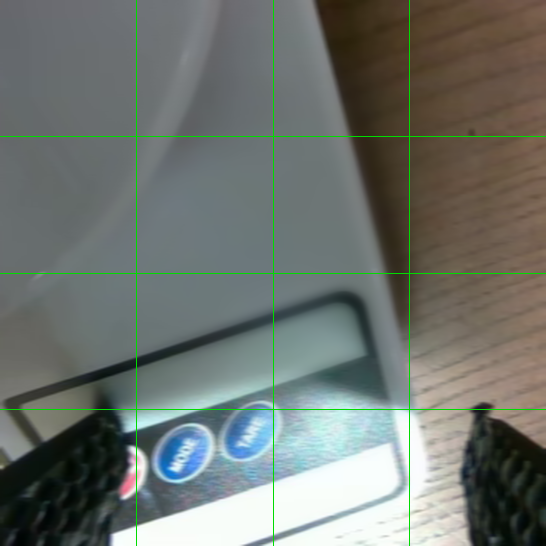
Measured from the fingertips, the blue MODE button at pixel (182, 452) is 2.2 cm away.
